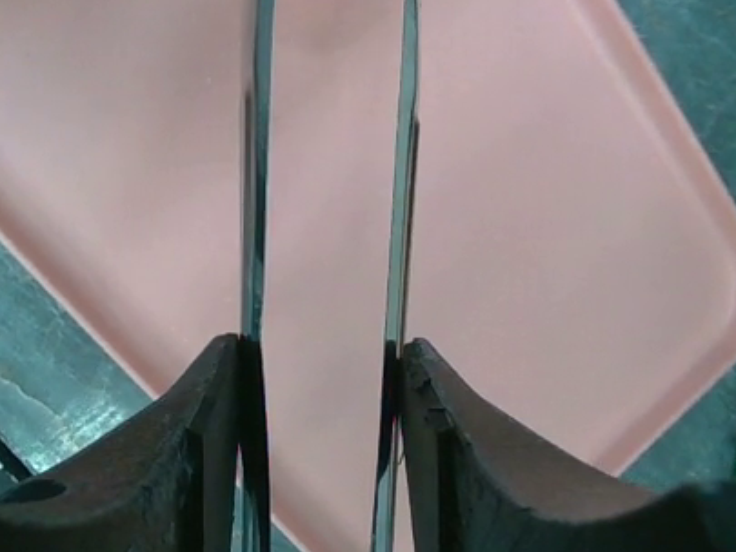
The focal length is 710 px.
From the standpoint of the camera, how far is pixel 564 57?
276 mm

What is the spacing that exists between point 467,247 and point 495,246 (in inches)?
0.45

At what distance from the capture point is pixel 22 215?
22.6cm

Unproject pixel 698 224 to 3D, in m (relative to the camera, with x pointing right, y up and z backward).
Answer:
(0.139, 0.022, -0.306)

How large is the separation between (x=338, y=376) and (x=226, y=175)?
85 mm

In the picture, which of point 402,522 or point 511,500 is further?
point 402,522

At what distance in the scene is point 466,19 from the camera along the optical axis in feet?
0.862

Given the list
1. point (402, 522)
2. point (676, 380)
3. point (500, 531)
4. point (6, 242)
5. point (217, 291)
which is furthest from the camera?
point (676, 380)

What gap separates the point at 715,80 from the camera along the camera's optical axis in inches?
11.90

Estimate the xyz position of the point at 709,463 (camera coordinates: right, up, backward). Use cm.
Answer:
(15.6, -8.6, -33.2)

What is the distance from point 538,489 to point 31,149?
0.206 m

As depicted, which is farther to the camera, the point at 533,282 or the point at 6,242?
the point at 533,282

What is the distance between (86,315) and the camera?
9.19 inches

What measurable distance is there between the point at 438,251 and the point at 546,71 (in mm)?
80

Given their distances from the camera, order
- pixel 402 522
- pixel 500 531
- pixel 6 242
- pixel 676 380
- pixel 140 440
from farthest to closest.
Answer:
1. pixel 676 380
2. pixel 402 522
3. pixel 6 242
4. pixel 140 440
5. pixel 500 531

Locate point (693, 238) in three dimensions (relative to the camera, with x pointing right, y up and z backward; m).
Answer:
(0.137, 0.016, -0.306)

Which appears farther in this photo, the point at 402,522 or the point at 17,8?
the point at 402,522

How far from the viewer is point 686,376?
313 mm

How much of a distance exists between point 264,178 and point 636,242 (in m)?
0.156

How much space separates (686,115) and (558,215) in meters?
0.072

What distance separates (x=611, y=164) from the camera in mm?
289

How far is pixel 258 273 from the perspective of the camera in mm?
252

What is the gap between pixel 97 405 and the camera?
0.246 m
